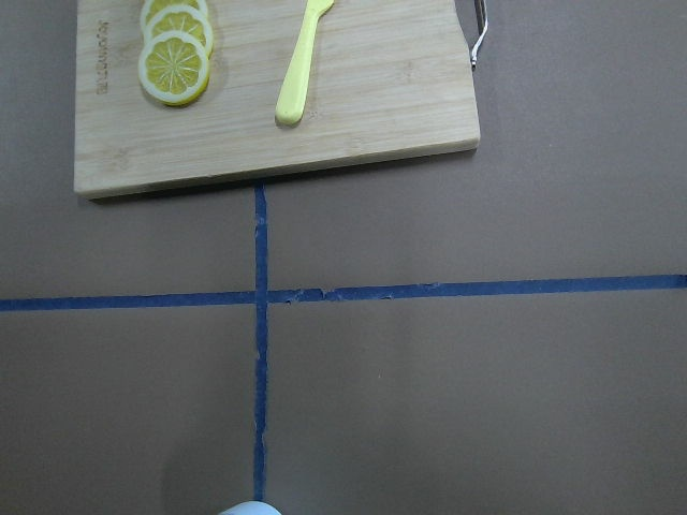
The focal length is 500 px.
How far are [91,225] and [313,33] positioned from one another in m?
0.245

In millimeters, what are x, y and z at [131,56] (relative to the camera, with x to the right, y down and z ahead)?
(-184, -173, 428)

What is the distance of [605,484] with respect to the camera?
0.337 m

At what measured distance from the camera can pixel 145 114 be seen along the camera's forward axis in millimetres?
415

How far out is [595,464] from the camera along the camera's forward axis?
0.340 metres

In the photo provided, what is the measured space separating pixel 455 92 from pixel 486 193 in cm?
8.2

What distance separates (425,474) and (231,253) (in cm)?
22.1

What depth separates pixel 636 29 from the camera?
0.386 metres

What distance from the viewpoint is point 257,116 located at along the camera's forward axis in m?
0.400

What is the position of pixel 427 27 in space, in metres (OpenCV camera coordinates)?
(0.066, -0.182, 0.395)

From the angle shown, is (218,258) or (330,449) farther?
(218,258)

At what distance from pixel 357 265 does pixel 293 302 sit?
58 mm

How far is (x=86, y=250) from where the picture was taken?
41.6 cm

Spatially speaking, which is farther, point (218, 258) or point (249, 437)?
point (218, 258)

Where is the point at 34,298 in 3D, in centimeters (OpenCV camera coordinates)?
(-26.0, 3.6, 41.5)

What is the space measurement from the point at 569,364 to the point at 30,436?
0.419 metres

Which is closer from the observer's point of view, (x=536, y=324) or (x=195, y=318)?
(x=536, y=324)

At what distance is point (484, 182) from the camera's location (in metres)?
0.382

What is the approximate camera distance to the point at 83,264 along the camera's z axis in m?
0.414

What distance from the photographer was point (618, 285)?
35.7cm

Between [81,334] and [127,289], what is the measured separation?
0.172 ft
